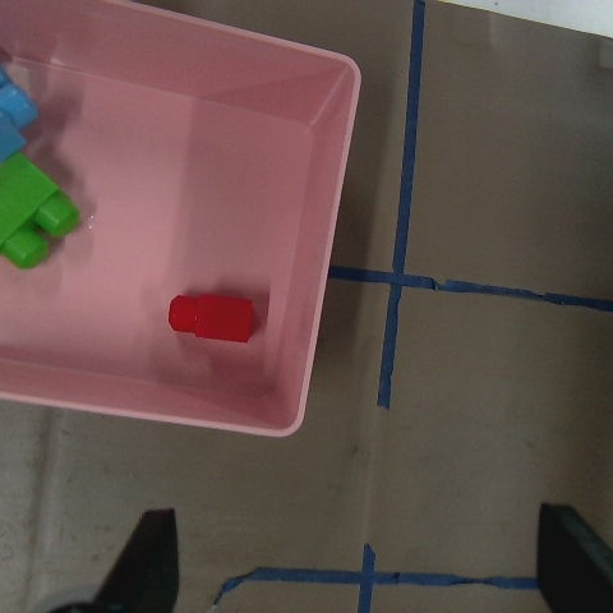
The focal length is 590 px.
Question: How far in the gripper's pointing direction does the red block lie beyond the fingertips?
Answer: 277 mm.

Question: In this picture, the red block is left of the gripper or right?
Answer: Left.

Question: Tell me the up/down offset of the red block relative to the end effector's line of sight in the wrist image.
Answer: Up by 18 mm.

